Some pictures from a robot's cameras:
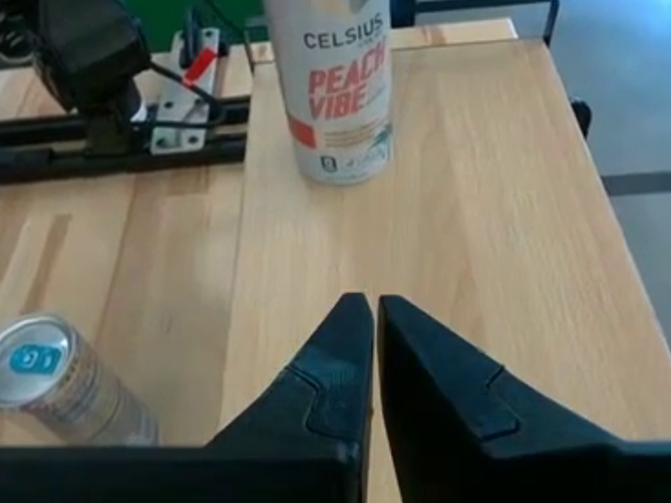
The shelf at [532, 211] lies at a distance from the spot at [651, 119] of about 161.7 centimeters.
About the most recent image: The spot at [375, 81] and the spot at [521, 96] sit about 11.4 centimeters from each other.
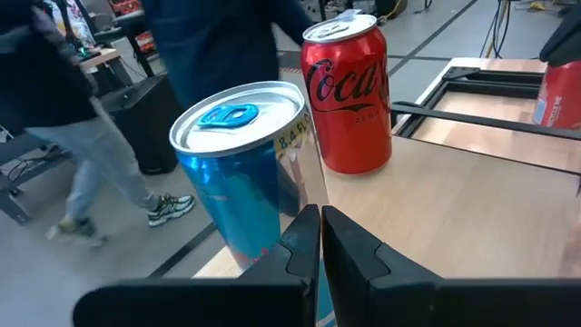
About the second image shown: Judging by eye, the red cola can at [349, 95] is 21.4 centimeters from the camera.
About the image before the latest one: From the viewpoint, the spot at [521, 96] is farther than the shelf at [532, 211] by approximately 5.3 centimeters.
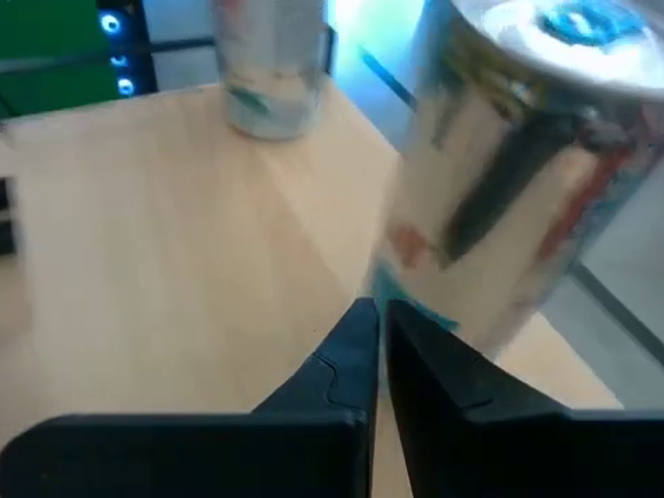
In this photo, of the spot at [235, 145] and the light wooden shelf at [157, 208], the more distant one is the spot at [235, 145].
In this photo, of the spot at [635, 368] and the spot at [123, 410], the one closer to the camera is the spot at [123, 410].
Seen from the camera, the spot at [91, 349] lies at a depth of 17.4 centimeters.
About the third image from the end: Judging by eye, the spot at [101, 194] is 55.3 centimeters from the camera.
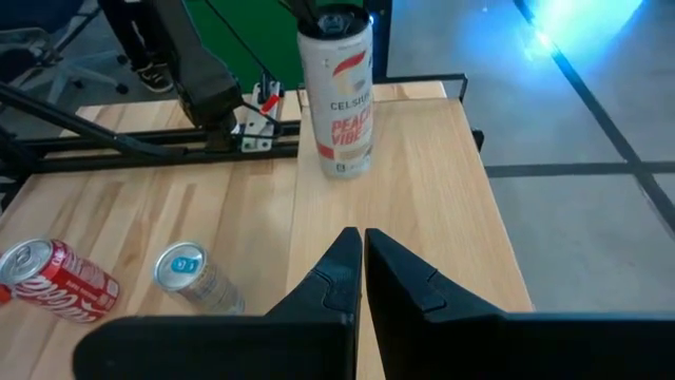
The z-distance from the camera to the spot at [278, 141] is 59.1 centimeters.
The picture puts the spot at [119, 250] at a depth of 50.0 centimeters.
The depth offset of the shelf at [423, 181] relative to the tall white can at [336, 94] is 5.5 centimeters.
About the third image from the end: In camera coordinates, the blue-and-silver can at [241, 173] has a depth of 10.4 centimeters.
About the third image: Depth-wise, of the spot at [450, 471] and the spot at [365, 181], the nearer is the spot at [450, 471].
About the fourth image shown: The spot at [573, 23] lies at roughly 237.3 centimeters from the camera.
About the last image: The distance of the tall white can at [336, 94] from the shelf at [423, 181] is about 12.7 centimeters.
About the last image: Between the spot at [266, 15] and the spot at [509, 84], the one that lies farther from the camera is the spot at [509, 84].
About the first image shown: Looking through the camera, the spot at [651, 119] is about 167.4 centimeters away.
